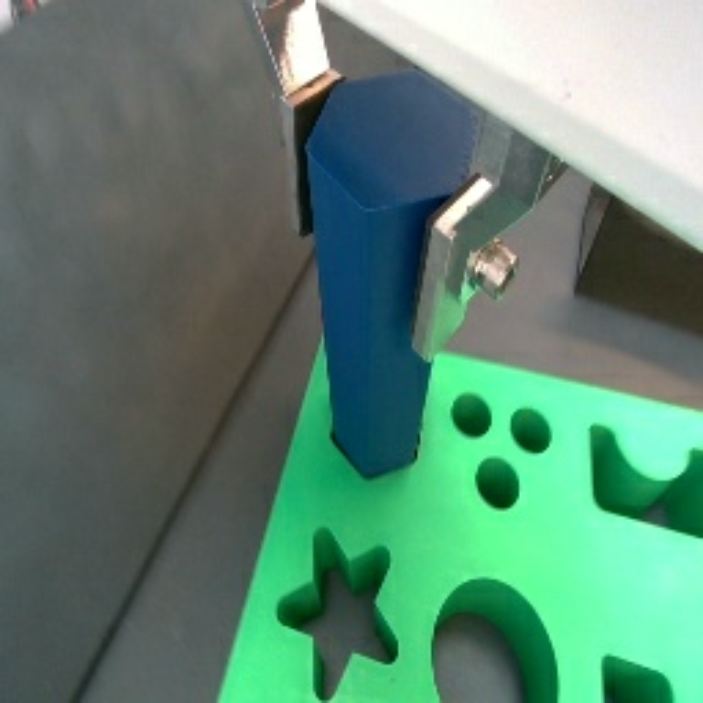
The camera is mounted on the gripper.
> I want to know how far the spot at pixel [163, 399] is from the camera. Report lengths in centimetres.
roughly 27.0 cm
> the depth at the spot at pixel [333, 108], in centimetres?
roughly 13.5 cm
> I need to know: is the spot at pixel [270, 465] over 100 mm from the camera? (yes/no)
yes
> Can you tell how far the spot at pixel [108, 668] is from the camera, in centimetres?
roughly 23.4 cm
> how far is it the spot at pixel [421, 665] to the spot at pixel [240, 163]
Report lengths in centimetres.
roughly 27.7 cm
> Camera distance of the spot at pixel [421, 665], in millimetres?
roughly 182 mm
